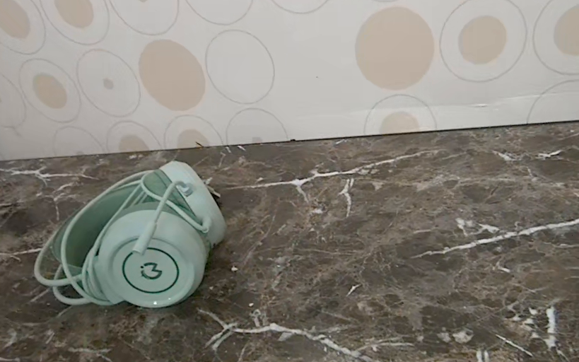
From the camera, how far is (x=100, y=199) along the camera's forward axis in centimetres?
59.3

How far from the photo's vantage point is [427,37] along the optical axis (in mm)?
610

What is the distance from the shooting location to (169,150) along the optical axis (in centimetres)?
77.1

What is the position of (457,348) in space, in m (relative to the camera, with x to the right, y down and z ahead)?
(0.138, 0.129, 0.375)

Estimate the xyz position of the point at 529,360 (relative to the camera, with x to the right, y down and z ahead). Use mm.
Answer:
(187, 130, 353)

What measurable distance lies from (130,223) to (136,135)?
393 mm

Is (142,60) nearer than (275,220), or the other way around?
(275,220)

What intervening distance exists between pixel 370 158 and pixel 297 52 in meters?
0.174

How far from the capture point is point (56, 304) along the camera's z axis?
539mm

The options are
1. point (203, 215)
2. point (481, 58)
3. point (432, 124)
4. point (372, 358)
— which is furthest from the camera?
point (432, 124)

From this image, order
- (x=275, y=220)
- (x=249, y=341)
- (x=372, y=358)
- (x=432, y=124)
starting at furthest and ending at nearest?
(x=432, y=124)
(x=275, y=220)
(x=249, y=341)
(x=372, y=358)

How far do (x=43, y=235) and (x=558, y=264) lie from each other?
2.023ft

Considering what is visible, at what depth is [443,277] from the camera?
436mm

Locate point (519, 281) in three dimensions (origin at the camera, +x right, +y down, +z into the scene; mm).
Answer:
(207, 85, 412)

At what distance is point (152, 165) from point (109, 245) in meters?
0.306

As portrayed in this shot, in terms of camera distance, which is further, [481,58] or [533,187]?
[481,58]

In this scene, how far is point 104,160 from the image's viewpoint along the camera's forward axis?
0.787 metres

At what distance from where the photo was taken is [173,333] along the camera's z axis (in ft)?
1.517

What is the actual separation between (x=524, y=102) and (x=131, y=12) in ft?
1.814

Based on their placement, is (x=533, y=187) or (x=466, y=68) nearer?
(x=533, y=187)

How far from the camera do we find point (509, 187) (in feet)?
1.676

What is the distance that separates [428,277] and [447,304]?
3.4 centimetres

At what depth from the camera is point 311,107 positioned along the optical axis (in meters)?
0.709
